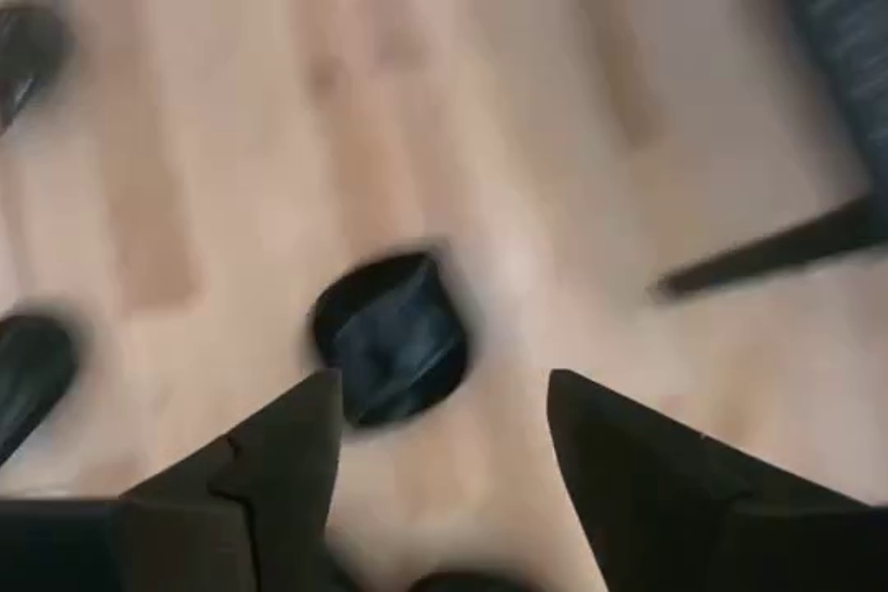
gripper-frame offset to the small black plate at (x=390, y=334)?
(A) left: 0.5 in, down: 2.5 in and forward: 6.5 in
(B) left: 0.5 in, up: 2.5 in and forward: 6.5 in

A

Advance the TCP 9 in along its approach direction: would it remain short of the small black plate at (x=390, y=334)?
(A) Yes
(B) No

B

